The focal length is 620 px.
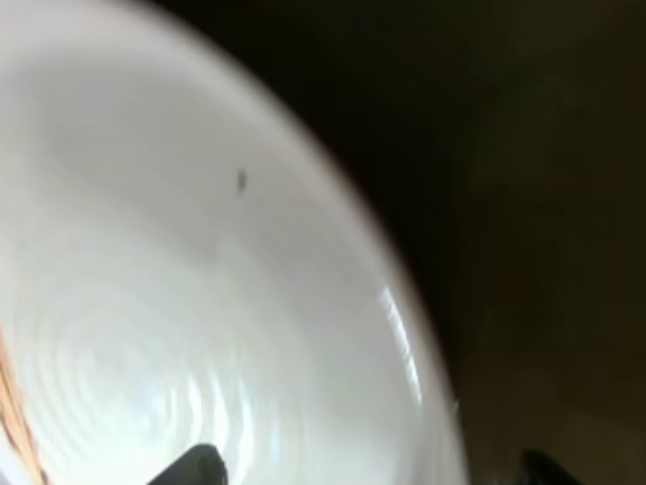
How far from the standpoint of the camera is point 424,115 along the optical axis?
4.26 inches

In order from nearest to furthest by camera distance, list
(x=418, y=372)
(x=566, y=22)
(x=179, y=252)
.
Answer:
1. (x=566, y=22)
2. (x=418, y=372)
3. (x=179, y=252)

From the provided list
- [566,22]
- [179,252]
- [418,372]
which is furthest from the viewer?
[179,252]

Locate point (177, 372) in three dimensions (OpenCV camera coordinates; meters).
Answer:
(-0.036, 0.032, 0.156)

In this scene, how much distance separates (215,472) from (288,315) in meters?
0.047

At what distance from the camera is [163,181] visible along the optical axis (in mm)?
140

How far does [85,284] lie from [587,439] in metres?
0.123

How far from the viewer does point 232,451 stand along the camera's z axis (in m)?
0.152

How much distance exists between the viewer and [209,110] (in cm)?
12.7

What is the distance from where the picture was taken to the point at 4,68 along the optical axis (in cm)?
15.2

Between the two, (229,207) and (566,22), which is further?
(229,207)

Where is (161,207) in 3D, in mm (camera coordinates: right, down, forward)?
(-36, -8, 143)

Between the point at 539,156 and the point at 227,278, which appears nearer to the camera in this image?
the point at 539,156

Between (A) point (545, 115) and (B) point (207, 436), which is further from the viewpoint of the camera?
(B) point (207, 436)

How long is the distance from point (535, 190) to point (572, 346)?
0.094 ft

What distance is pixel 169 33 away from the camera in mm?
127

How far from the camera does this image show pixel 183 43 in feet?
0.413

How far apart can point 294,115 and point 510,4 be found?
0.146 ft

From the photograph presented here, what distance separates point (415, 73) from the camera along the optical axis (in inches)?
4.21

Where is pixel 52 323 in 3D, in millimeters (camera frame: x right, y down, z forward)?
(-72, 22, 171)

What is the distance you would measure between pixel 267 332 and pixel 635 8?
0.094m

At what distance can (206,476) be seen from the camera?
8.7cm

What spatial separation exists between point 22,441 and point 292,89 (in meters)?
0.141
